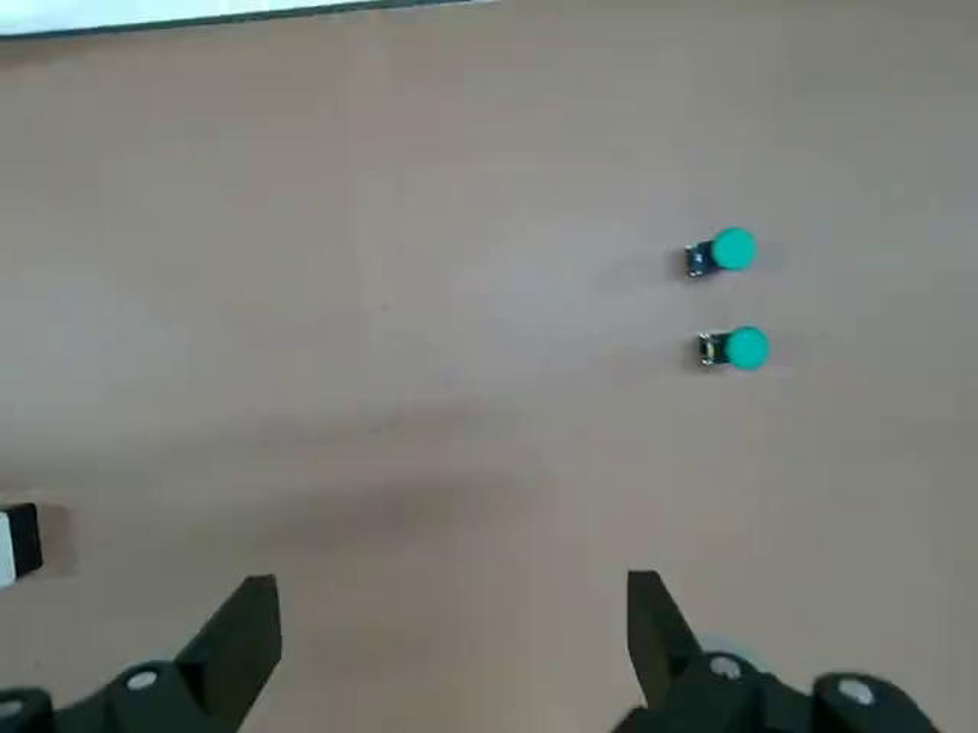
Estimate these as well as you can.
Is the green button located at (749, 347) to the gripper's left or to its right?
Right

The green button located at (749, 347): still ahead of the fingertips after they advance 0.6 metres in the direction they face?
Nope

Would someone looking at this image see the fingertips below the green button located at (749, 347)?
Yep

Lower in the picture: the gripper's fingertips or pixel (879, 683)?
Pixel (879, 683)

